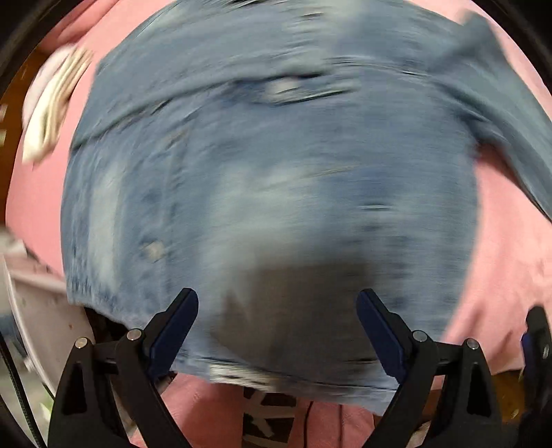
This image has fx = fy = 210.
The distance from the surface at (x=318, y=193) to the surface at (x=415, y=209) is 3.0 inches.
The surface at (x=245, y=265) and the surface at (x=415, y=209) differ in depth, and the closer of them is the surface at (x=415, y=209).
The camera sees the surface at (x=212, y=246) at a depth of 6.8 inches.
